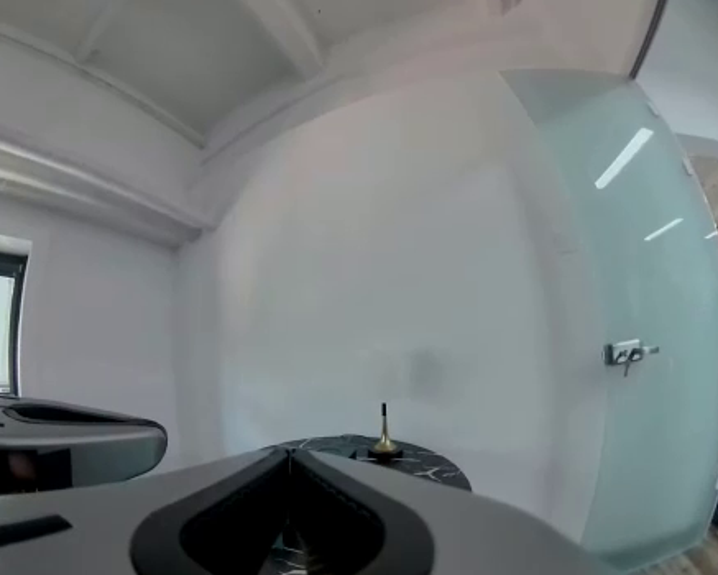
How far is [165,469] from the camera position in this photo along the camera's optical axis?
1078 millimetres

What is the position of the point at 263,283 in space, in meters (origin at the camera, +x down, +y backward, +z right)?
(-0.033, -1.306, -0.519)

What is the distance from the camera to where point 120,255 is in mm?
1200

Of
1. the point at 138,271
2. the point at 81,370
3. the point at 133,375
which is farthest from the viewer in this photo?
the point at 138,271

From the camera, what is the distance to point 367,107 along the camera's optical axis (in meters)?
1.344

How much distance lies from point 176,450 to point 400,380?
1687mm

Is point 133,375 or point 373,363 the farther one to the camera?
point 133,375

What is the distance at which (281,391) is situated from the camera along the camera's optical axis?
3.728 ft

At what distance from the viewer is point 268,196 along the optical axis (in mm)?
1421

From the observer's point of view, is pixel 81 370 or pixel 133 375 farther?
pixel 133 375

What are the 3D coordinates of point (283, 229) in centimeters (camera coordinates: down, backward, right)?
(-33.3, -133.7, -40.5)

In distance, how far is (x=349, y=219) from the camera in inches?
48.47

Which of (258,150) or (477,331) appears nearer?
(477,331)

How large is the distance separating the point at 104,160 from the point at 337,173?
1.641 m

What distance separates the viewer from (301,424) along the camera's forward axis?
1.067 metres

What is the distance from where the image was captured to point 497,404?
0.883 m

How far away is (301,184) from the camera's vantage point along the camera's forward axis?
1.363 m

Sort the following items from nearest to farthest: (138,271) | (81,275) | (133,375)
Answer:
(81,275) < (133,375) < (138,271)

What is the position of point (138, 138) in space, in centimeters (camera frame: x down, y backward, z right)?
(-129.5, -138.8, -162.9)

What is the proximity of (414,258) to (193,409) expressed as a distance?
1.654m

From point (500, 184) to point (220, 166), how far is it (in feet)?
5.936

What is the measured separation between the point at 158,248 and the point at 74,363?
102.5cm

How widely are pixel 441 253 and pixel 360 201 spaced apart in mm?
458
